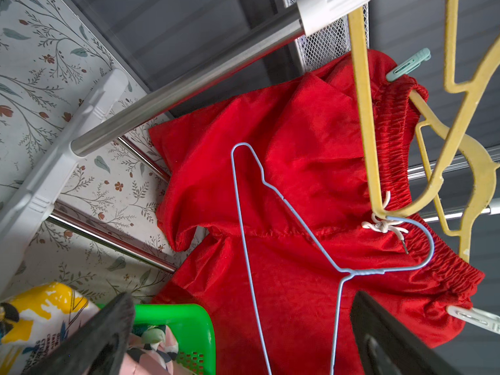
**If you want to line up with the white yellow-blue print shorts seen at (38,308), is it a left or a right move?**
Left.

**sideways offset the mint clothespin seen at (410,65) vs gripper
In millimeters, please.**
Right: 239 millimeters.

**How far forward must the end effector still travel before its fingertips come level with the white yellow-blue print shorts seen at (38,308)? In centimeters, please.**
4.1 centimeters.

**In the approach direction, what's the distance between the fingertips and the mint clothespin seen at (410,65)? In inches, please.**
11.2 inches.

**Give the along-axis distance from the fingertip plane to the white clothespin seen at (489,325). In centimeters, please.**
10.4 centimeters.

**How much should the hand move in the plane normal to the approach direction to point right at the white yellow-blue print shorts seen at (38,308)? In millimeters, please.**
Left: 148 millimeters, then down: 65 millimeters.

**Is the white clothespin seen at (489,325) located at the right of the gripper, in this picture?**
Yes.

